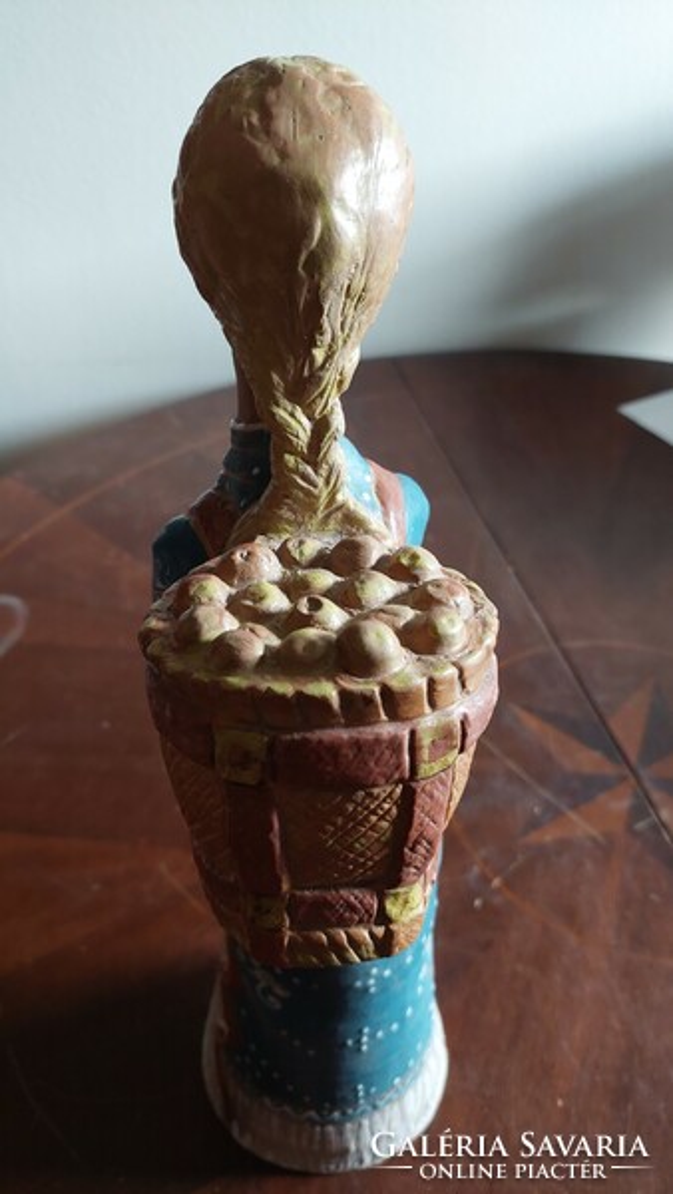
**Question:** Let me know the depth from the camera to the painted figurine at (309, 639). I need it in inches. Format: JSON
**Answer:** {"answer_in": 17.4}

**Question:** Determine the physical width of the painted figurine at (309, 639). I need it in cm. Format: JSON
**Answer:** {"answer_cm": 9.2}

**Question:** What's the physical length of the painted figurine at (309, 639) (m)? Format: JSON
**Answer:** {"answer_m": 0.290}

